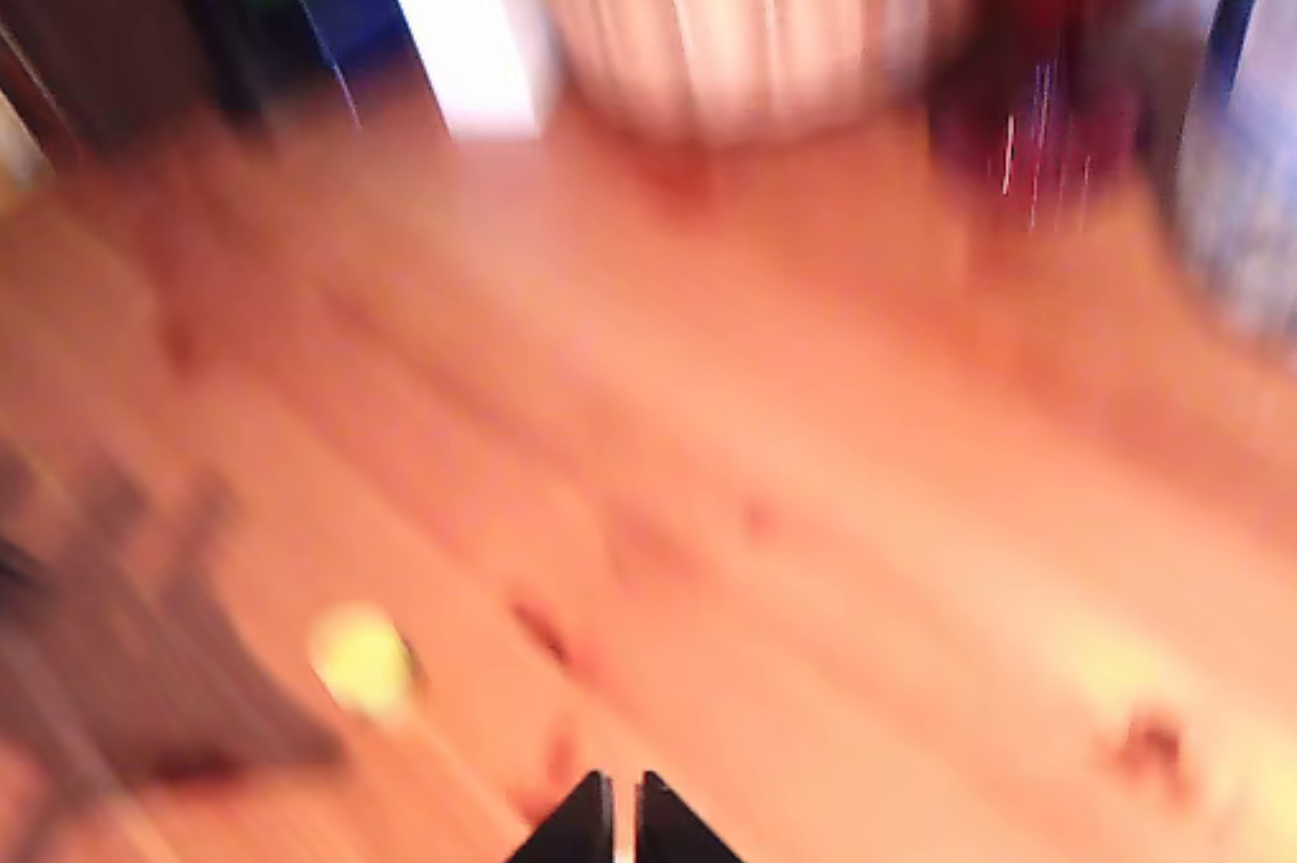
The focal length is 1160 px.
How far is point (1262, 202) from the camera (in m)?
0.39
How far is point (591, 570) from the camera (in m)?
0.45
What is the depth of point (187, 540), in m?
0.50
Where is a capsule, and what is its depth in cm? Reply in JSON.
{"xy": [361, 657], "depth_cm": 42.9}
